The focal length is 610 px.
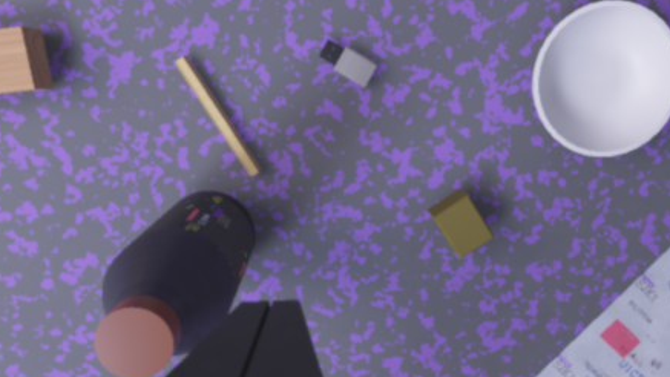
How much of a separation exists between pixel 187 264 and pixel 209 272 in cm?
1.1

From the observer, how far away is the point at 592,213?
0.41m

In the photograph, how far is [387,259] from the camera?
1.338ft

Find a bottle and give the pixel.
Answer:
(174,284)

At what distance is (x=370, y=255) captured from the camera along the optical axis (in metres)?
0.41

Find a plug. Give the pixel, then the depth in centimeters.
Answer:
(348, 62), 37.7 centimeters

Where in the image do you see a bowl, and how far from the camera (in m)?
(607,78), 0.386 m

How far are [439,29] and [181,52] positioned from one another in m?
0.16

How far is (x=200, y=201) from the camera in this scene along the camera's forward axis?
1.183 ft

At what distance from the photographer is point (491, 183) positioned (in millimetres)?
400

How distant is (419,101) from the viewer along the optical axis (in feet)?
1.28

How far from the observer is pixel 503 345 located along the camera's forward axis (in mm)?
421

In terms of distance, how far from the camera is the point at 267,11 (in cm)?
37.8

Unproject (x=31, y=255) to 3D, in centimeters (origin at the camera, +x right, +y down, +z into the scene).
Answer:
(-19.7, 4.3, 40.1)

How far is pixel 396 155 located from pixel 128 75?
0.576 feet

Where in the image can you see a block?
[460, 222]

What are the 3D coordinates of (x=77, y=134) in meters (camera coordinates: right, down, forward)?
(-0.161, -0.034, 0.388)
